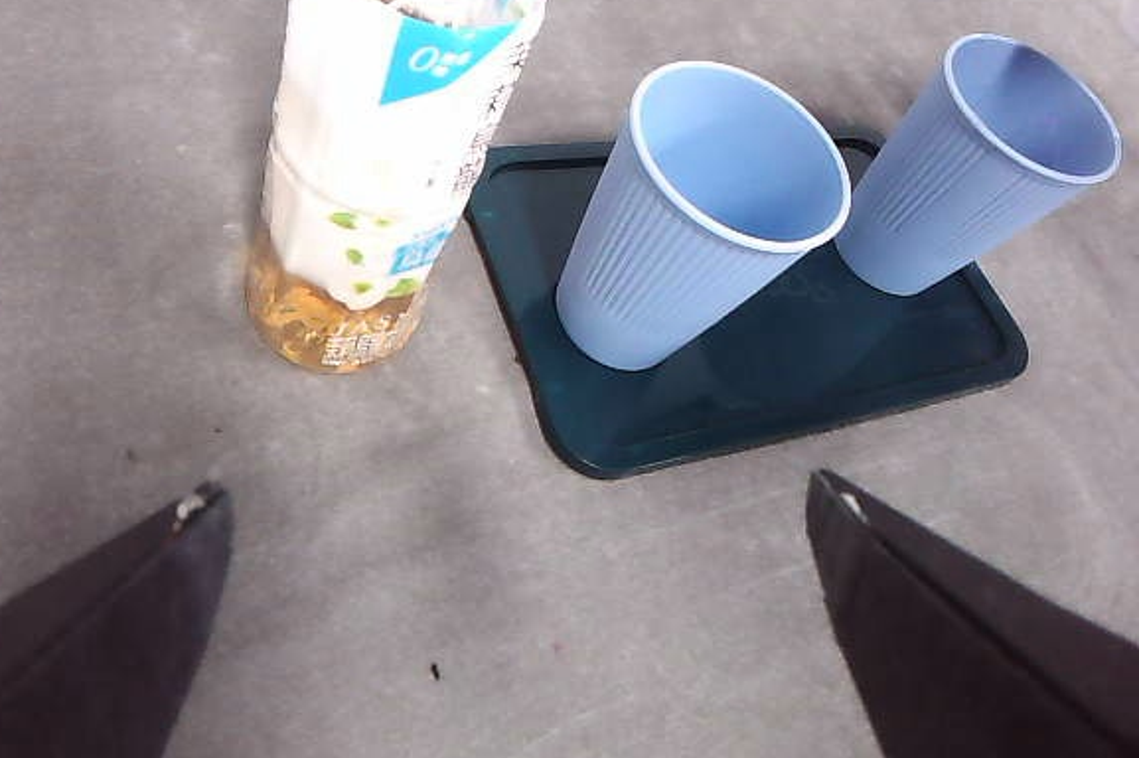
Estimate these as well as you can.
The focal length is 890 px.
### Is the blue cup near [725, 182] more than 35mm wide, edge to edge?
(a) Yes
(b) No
a

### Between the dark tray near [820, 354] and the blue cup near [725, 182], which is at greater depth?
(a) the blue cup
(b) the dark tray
b

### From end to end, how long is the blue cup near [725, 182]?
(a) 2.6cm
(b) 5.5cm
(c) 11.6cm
c

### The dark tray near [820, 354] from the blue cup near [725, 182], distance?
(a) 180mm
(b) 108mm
b

